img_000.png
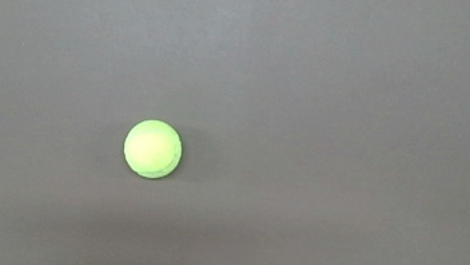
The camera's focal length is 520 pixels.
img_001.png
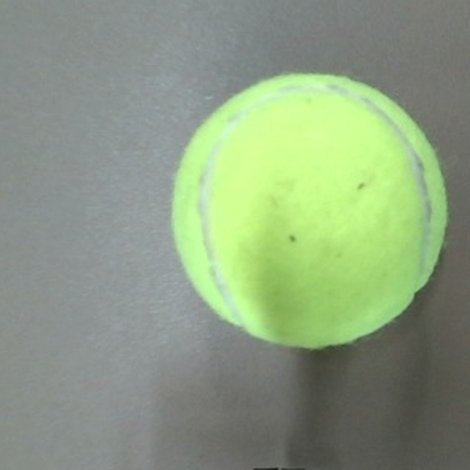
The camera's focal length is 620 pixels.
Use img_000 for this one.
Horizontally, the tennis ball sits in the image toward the left.
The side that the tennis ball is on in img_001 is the right.
